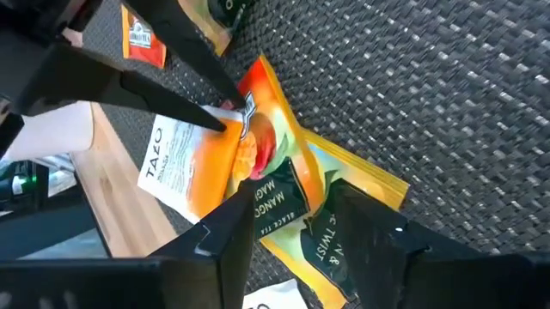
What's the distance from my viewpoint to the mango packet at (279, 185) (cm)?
12.6 centimeters
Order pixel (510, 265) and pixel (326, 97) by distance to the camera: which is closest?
pixel (510, 265)
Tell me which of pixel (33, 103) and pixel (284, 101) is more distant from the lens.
pixel (284, 101)
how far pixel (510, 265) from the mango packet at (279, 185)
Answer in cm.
9.3 centimeters
